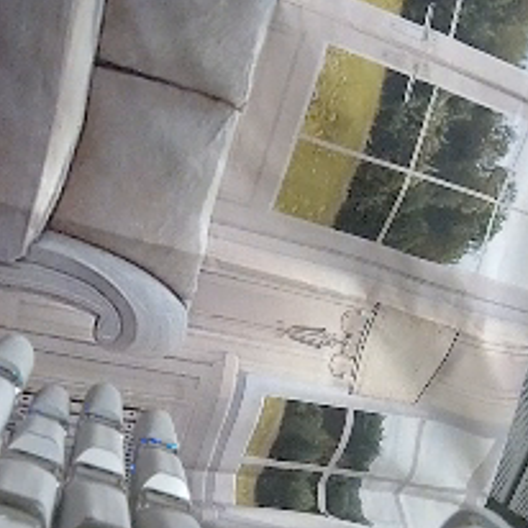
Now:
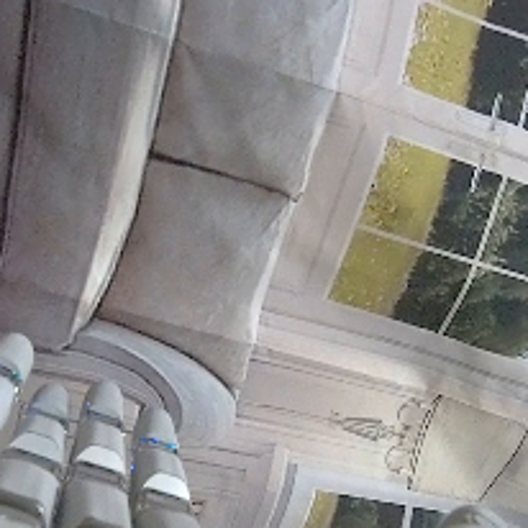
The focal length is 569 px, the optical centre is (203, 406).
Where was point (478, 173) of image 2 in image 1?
[411, 82]
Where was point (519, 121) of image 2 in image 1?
[450, 31]
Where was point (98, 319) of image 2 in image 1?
[51, 230]
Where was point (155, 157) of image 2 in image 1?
[100, 64]
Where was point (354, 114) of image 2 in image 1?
[295, 21]
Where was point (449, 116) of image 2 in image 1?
[385, 25]
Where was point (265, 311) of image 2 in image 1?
[213, 222]
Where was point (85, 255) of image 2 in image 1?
[35, 165]
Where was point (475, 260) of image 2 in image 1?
[409, 169]
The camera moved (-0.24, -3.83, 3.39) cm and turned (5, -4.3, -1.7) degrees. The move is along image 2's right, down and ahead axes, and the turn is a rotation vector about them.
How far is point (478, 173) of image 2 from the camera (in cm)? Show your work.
Same point in image 1: (411, 82)
Lens distortion: small, but non-square pixels can throw off triangulation
Depth by eye ~ 56.4 cm
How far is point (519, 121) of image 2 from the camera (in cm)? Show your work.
Same point in image 1: (450, 31)
Lens distortion: small, but non-square pixels can throw off triangulation
Depth by eye ~ 56.2 cm
